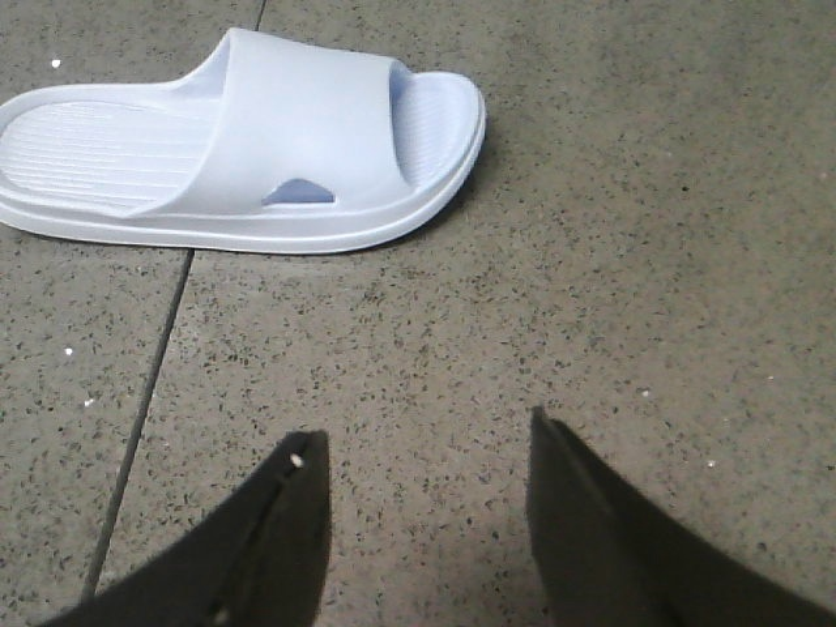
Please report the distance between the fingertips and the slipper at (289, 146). roughly 19.2 centimetres
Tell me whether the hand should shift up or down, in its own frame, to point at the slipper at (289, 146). up
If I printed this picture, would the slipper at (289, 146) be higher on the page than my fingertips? yes
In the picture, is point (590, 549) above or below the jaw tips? below
